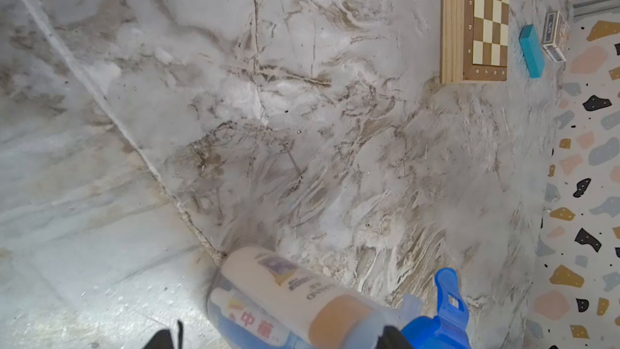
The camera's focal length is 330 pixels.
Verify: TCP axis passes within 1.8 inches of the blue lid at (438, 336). no
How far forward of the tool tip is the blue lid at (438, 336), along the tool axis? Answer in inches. 1.7
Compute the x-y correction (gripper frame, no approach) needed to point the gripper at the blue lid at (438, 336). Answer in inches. right: 3.0, down: 2.2
